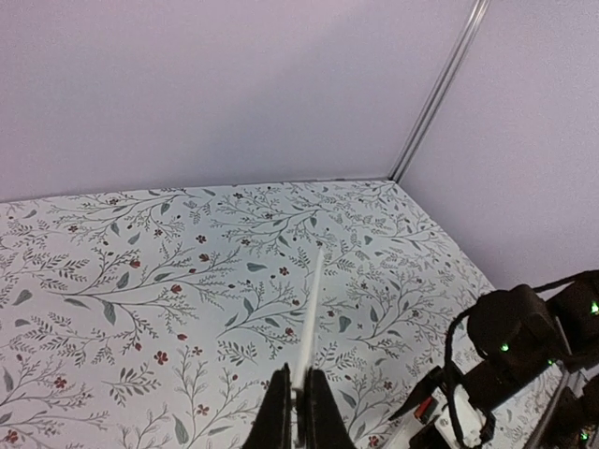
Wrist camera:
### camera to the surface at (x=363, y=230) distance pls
65.7cm

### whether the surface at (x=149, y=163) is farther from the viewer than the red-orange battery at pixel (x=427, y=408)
yes

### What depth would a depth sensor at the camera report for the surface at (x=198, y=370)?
33.5cm

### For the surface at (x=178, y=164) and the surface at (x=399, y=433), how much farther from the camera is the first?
23.9cm

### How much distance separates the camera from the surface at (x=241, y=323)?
40.6cm

